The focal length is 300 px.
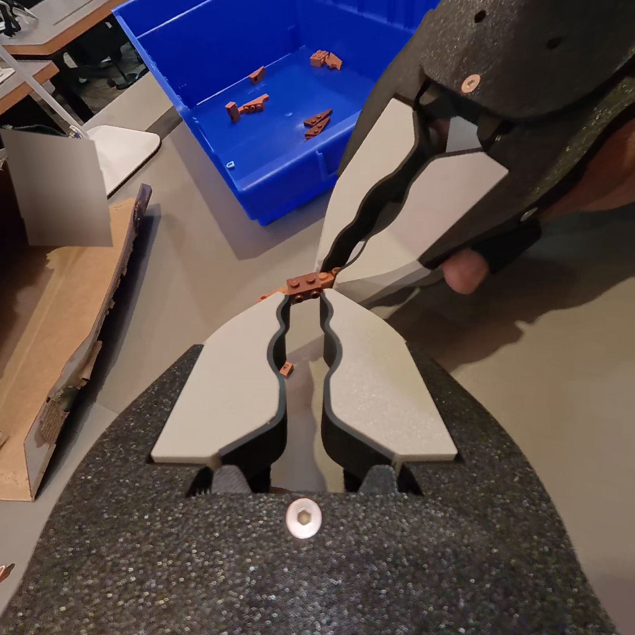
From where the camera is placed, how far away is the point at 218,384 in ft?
0.260

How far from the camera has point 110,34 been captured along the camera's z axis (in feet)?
4.093

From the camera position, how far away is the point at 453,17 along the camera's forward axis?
4.42 inches

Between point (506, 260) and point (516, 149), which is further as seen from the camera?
point (506, 260)

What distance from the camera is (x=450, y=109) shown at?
0.406ft

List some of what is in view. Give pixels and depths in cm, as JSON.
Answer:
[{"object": "torn cardboard box", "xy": [30, 326], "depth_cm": 24.3}, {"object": "plate", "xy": [330, 279], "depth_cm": 15.1}, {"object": "small reddish-brown brick", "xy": [307, 286], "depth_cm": 14.4}, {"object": "blue bin", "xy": [221, 40], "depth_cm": 34.5}]

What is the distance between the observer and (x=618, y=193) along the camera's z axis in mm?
123

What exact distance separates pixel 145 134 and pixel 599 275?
0.472 meters

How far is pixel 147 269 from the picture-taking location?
0.834 feet

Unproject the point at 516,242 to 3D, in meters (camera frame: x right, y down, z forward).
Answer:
(0.080, -0.030, 0.123)

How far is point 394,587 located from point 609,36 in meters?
0.142

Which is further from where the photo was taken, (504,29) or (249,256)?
(249,256)

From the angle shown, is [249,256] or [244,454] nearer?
[244,454]

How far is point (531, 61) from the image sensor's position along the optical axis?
0.315ft

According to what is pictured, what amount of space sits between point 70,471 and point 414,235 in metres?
0.234

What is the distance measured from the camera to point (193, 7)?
1.042ft

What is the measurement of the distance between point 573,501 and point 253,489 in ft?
0.480

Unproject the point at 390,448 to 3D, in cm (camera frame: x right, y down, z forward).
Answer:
(1.6, 2.8, 6.5)
